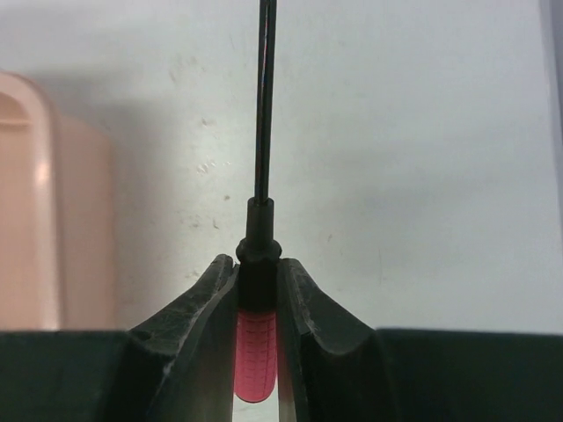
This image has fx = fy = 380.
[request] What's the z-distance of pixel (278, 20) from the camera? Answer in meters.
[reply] Pixel (278, 20) appears at a camera distance of 0.337 m.
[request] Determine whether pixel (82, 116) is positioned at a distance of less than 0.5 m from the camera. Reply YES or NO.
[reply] YES.
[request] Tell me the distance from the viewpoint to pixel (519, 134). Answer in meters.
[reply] Relative to the camera, pixel (519, 134) sits at a depth of 0.358 m.
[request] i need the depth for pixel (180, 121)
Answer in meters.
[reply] From the lens, pixel (180, 121) is about 0.349 m away.
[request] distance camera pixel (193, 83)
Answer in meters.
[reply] Seen from the camera, pixel (193, 83) lies at a depth of 0.344 m.
